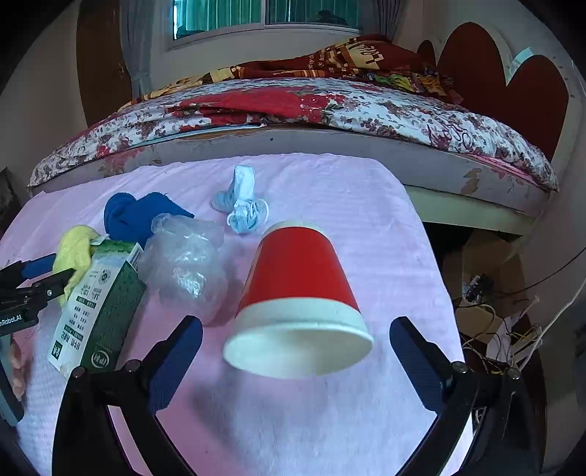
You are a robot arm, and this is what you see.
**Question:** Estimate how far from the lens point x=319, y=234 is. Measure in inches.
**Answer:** Approx. 5.4 in

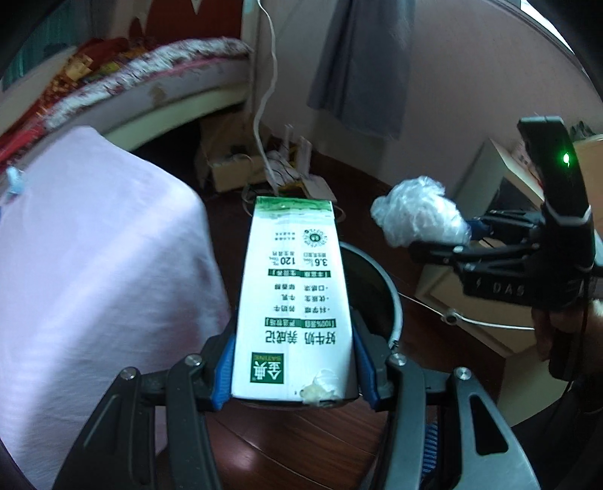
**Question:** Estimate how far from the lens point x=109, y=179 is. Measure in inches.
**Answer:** Approx. 6.1 in

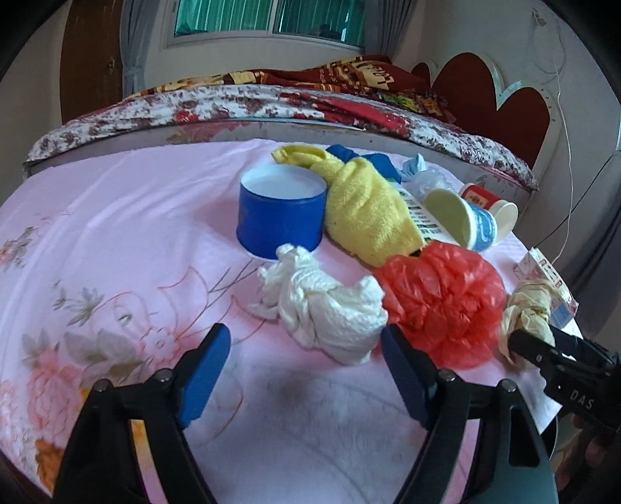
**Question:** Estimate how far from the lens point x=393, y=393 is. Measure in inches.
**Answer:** Approx. 4.7 in

